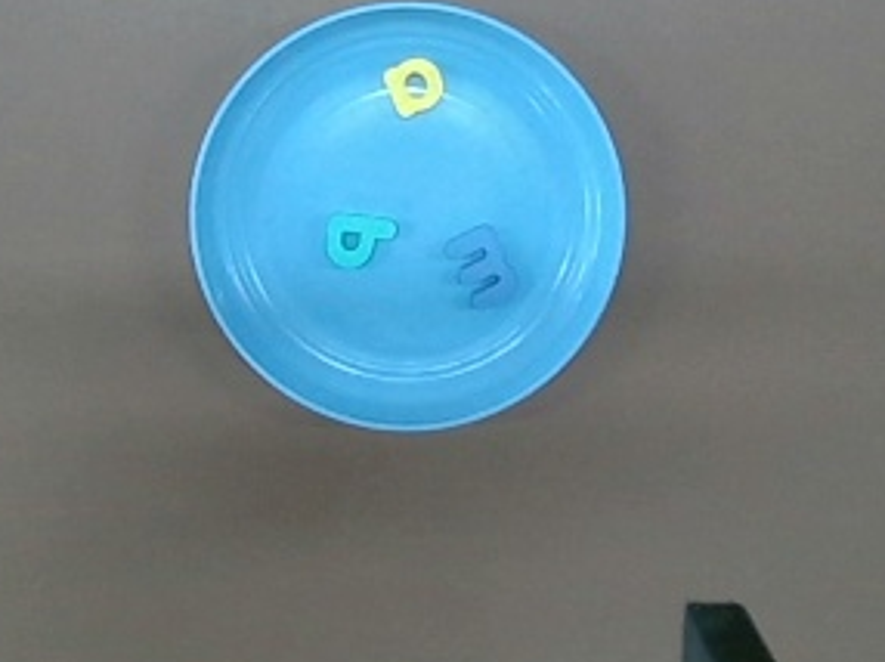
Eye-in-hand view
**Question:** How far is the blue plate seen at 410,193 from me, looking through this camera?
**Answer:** 56.4 centimeters.

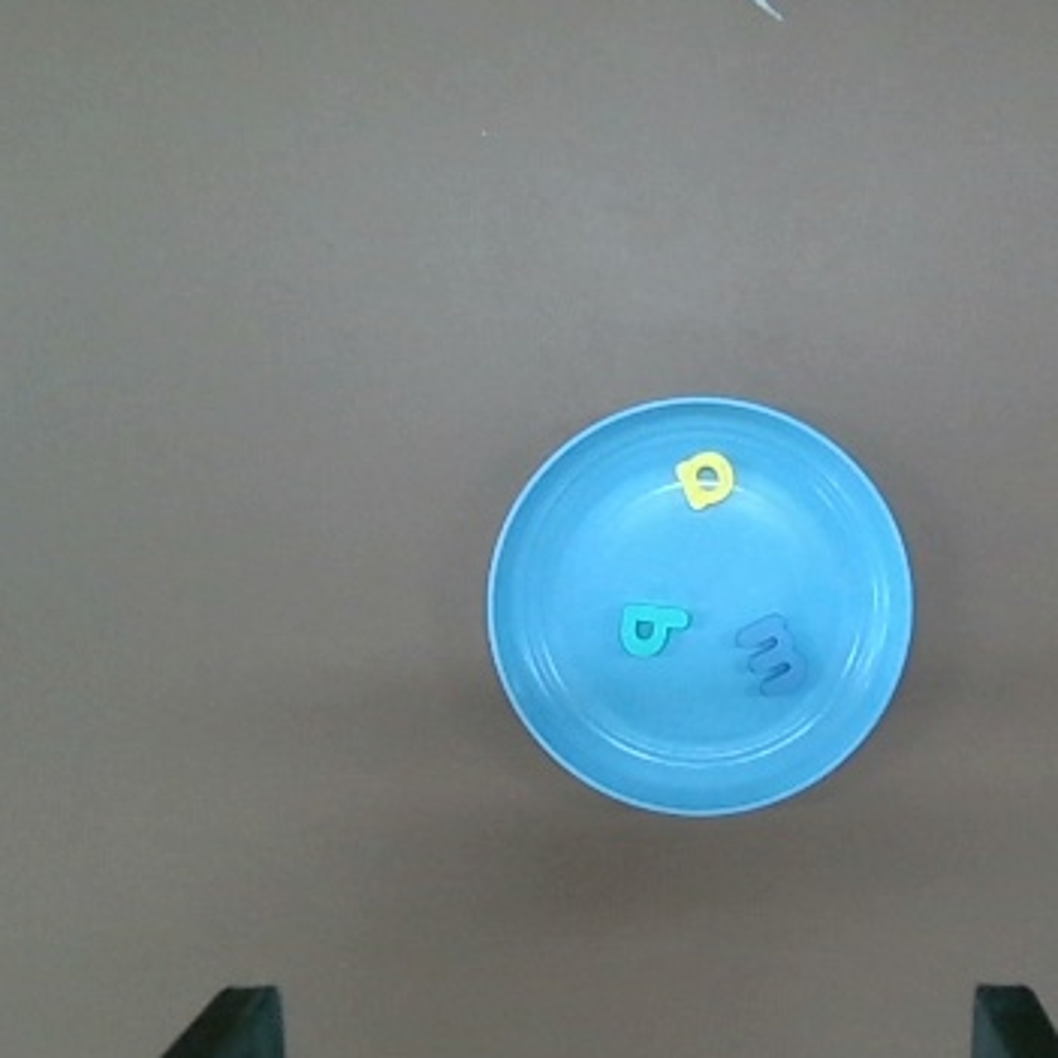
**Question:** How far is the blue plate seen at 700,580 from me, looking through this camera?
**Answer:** 56.3 centimeters.

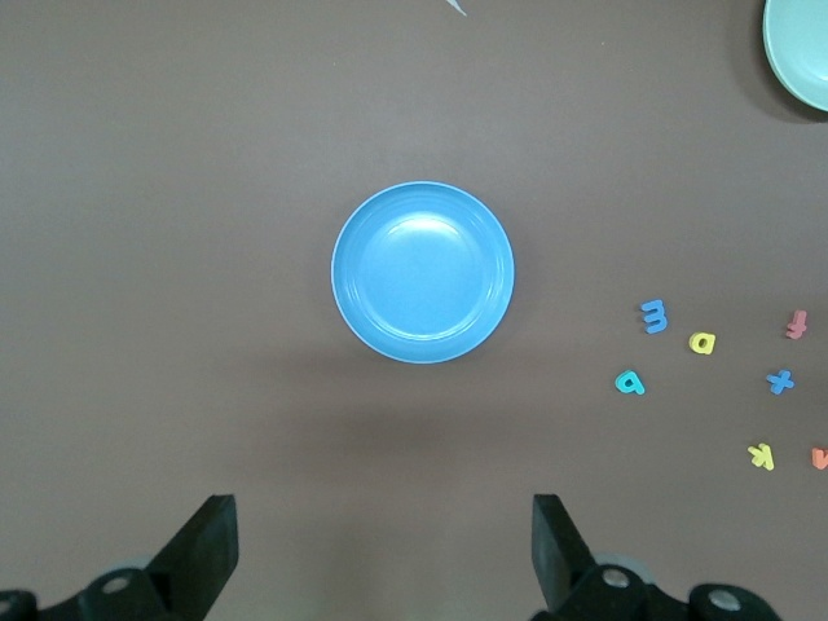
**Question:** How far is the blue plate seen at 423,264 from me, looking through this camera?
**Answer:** 56.0 centimeters.

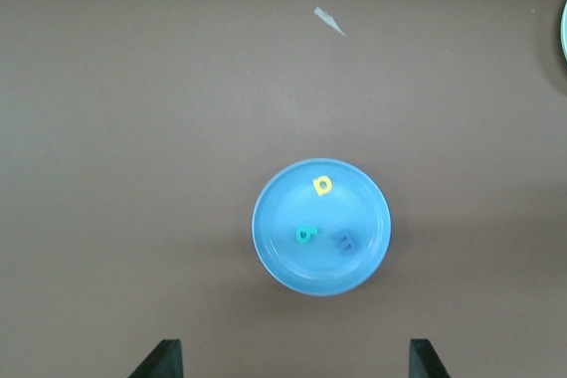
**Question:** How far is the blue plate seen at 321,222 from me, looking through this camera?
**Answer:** 56.9 centimeters.

